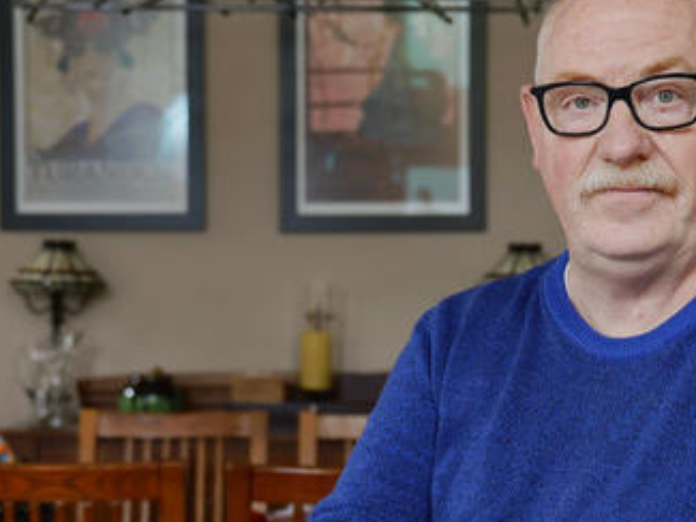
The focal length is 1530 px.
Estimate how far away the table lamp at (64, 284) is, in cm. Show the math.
Edge pixels: (84, 255), (29, 311)
Actual size ≈ 22.1 cm
Size in the image = √((84 - 29)² + (311 - 255)²) = 78 px
Depth = focal length × actual size / size in the image = 1530 × 22.1 / 78 = 433.5 cm
